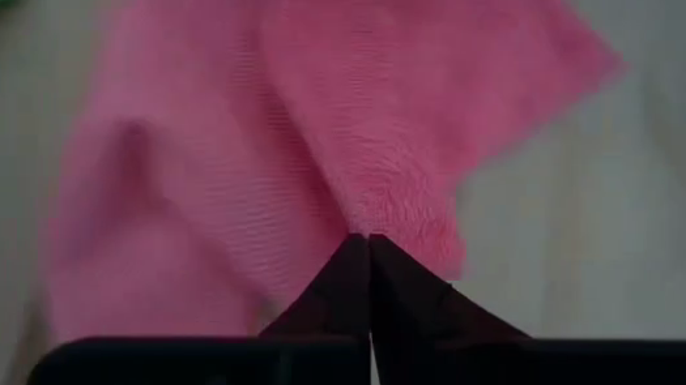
the surface at column 486, row 256–the surface at column 197, row 326 distance (mm): 112
measured distance the surface at column 514, row 257 to the surface at column 497, row 95 (mm): 69
the surface at column 197, row 326 z distance from camera (mm): 129
the surface at column 136, row 196 range from camera (mm): 130
camera-to-surface at column 486, row 256 distance (mm): 172
the surface at column 412, row 120 depth (from camera) (mm): 161
the surface at column 514, row 257 distance from lens (mm): 176
